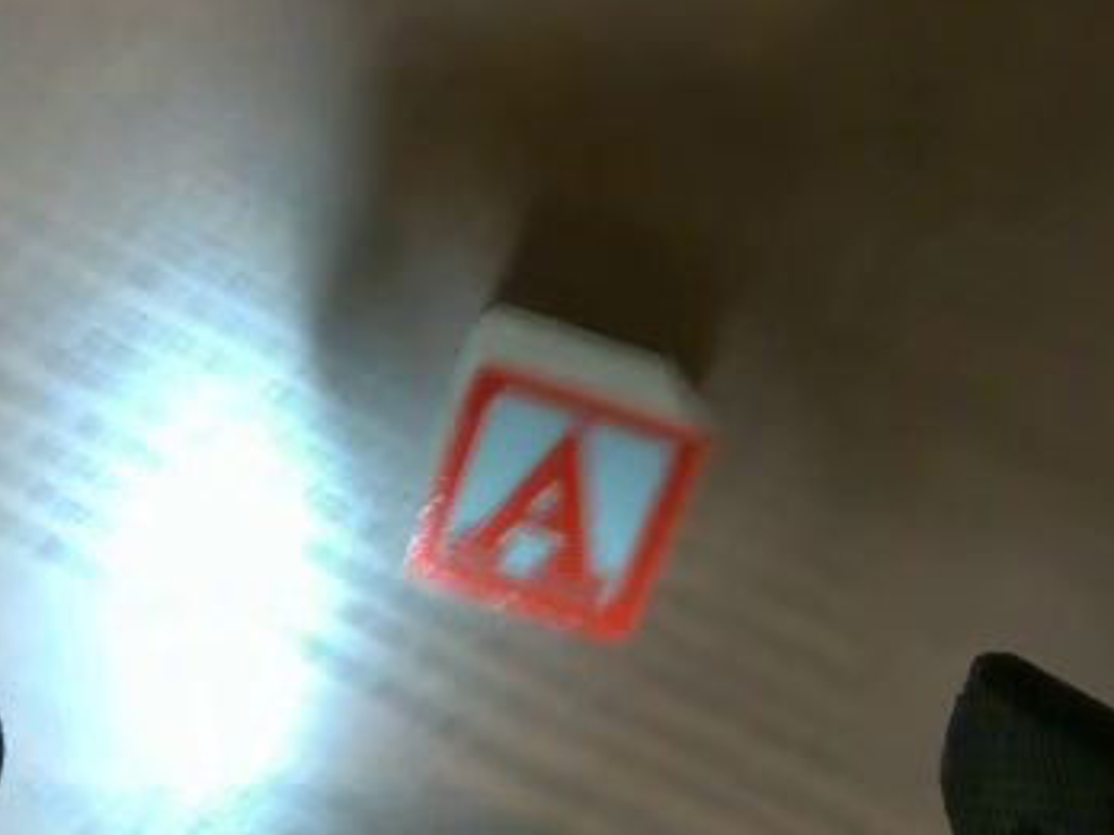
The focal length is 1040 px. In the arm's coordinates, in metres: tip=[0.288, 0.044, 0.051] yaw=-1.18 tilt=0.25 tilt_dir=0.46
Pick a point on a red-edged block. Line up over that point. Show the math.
Red-edged block: at (565, 478)
Going straight down, the gripper lands at: (460, 560)
Offset right in the picture: about 0.012 m
Offset up in the picture: about 0.011 m
Picture right, in the arm's axes = (cos(yaw), sin(yaw)) = (cos(-1.18), sin(-1.18)) = (0.381, -0.925)
Picture up, in the arm's axes = (-sin(yaw), cos(yaw)) = (0.925, 0.381)
Move = offset right * picture right + offset up * picture up = 0.012 * (0.381, -0.925) + 0.011 * (0.925, 0.381) = (0.015, -0.007) m
New position = tip + move = (0.288, 0.044) + (0.015, -0.007) = (0.303, 0.037) m
Distance to move = sqrt(0.015^2 + (-0.007)^2) = 0.017 m
Lined up already (within 0.02 m)? 0.017 < 0.02, so yes
